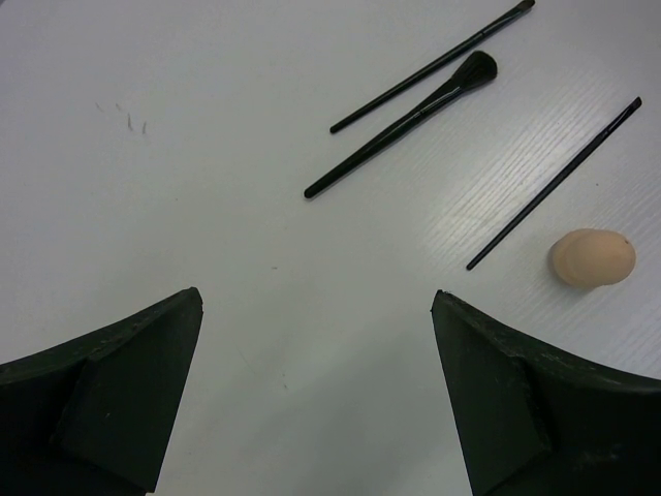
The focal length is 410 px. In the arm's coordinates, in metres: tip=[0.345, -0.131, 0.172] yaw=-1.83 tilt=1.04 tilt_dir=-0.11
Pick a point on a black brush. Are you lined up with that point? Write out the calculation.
Black brush: at (478, 69)
Going straight down, the gripper lands at: (379, 304)
Error right in the picture ≈ 0.081 m
Error up in the picture ≈ 0.169 m
Picture right, in the arm's axes = (cos(yaw), sin(yaw)) = (cos(-1.83), sin(-1.83)) = (-0.256, -0.967)
Picture up, in the arm's axes = (-sin(yaw), cos(yaw)) = (0.967, -0.256)
Move = error right · picture right + error up · picture up = 0.081 · (-0.256, -0.967) + 0.169 · (0.967, -0.256) = (0.143, -0.122) m
New position = tip + move = (0.345, -0.131) + (0.143, -0.122) = (0.488, -0.253) m
Distance to move = √(0.143² + (-0.122)²) = 0.188 m
Lined up (within 0.02 m)? 0.188 ≥ 0.02, so no
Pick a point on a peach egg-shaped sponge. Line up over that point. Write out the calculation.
Peach egg-shaped sponge: at (591, 258)
Going straight down, the gripper lands at: (379, 304)
Error right in the picture ≈ 0.133 m
Error up in the picture ≈ 0.024 m
Picture right, in the arm's axes = (cos(yaw), sin(yaw)) = (cos(-1.83), sin(-1.83)) = (-0.256, -0.967)
Picture up, in the arm's axes = (-sin(yaw), cos(yaw)) = (0.967, -0.256)
Move = error right · picture right + error up · picture up = 0.133 · (-0.256, -0.967) + 0.024 · (0.967, -0.256) = (-0.011, -0.135) m
New position = tip + move = (0.345, -0.131) + (-0.011, -0.135) = (0.334, -0.266) m
Distance to move = √((-0.011)² + (-0.135)²) = 0.135 m
Lined up before the move (within 0.02 m)? 0.135 ≥ 0.02, so no
